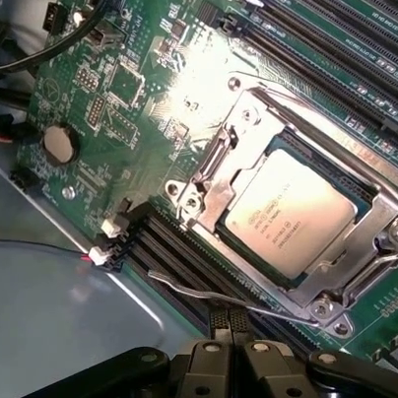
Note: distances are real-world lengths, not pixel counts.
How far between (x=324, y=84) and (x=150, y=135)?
0.259ft

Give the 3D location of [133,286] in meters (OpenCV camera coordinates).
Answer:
(-0.035, 0.046, 0.206)

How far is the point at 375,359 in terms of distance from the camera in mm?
153

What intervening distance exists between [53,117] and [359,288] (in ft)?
0.543

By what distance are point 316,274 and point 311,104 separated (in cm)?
6.4

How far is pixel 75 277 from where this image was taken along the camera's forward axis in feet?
0.647

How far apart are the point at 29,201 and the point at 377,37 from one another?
18.9cm

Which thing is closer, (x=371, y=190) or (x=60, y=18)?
(x=371, y=190)

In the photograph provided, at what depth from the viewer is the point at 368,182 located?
132mm

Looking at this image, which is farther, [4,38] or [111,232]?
[4,38]

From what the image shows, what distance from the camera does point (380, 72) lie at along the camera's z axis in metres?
0.122

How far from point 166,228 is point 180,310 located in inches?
1.75

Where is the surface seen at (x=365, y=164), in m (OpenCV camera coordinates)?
(0.058, -0.012, 0.134)

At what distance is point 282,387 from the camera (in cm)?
8.4

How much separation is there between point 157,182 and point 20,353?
9.2cm

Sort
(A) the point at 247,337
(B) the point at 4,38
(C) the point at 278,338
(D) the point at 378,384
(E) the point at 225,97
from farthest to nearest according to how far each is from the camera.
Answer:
(B) the point at 4,38 > (C) the point at 278,338 > (E) the point at 225,97 > (A) the point at 247,337 > (D) the point at 378,384

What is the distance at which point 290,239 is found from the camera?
0.150 meters

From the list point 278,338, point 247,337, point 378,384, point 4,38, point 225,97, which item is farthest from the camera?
point 4,38

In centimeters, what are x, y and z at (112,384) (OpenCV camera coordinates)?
(-1.9, 4.2, 8.7)

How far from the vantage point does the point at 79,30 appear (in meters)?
0.149

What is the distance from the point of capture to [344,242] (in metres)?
0.141

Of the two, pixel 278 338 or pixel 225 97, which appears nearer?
pixel 225 97

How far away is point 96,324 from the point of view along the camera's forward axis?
0.599ft
